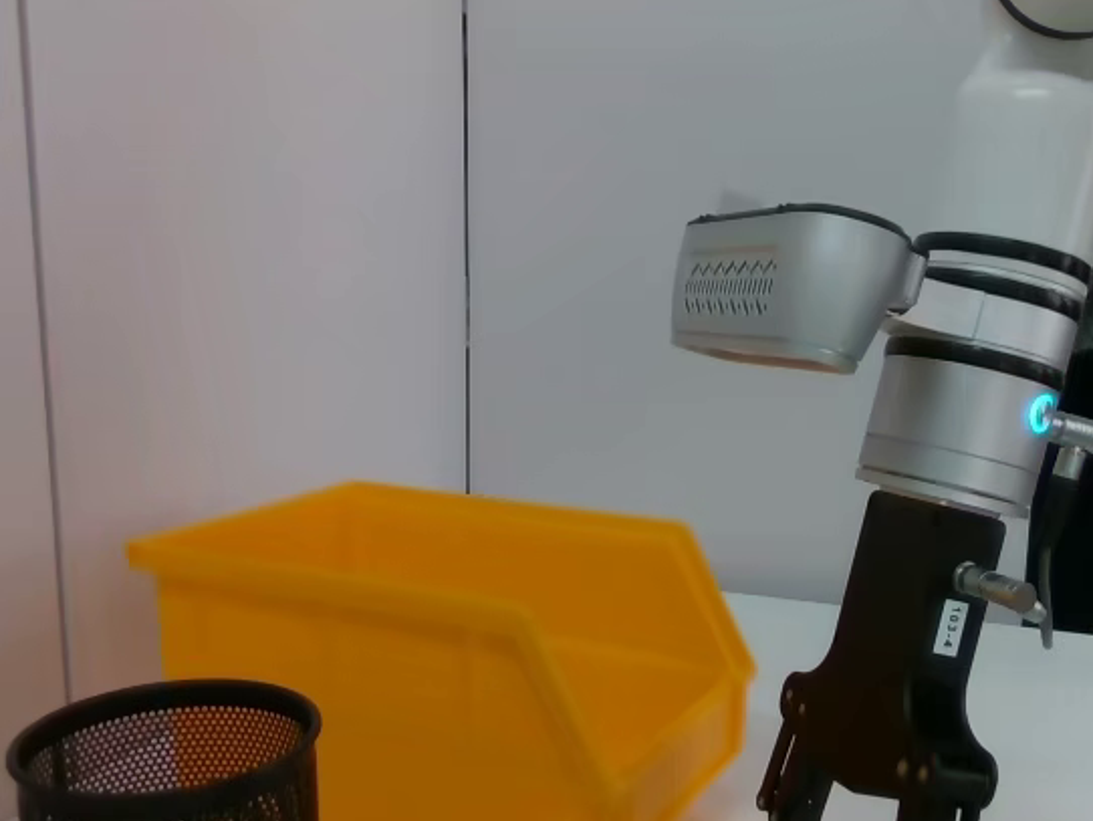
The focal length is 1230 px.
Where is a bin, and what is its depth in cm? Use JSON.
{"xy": [527, 674], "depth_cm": 42.0}
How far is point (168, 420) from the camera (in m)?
0.599
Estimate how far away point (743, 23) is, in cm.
81.5
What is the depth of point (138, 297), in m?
0.574
